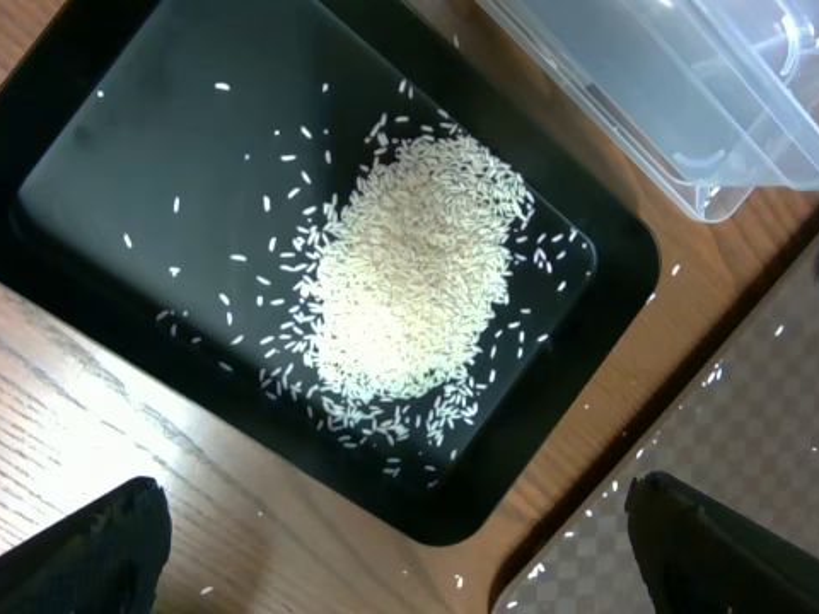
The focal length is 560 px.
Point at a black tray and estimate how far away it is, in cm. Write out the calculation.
Location: (108, 133)
Opposite edges: (38, 41), (586, 383)
Span in the image = sqrt((586 - 38)^2 + (383 - 41)^2) = 646 px
Real span: about 27.7 cm
Distance = focal length * real span / span in the image = 560 * 27.7 / 646 = 24.0 cm
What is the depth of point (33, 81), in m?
0.208
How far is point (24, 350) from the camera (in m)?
0.251
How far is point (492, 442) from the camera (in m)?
0.297
